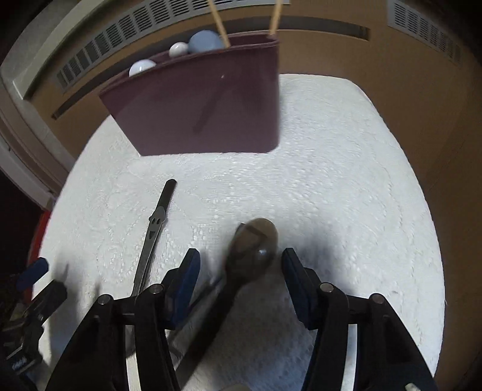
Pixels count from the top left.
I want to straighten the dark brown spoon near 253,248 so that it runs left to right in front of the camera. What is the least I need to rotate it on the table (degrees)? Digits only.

65

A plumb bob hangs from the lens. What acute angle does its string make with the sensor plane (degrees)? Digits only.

56

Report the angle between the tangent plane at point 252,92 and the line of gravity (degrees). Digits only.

0

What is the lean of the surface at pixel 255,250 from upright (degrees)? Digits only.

88

